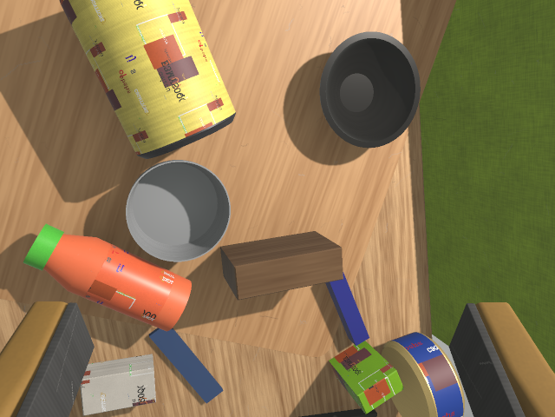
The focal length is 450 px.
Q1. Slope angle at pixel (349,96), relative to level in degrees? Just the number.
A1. 0

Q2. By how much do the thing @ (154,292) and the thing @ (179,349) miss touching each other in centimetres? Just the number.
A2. 0.8

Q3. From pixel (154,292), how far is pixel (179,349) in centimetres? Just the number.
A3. 7.8

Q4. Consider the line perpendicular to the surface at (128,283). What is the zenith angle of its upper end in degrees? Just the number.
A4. 18

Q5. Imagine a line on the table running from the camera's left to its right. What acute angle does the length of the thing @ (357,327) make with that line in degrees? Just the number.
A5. 67

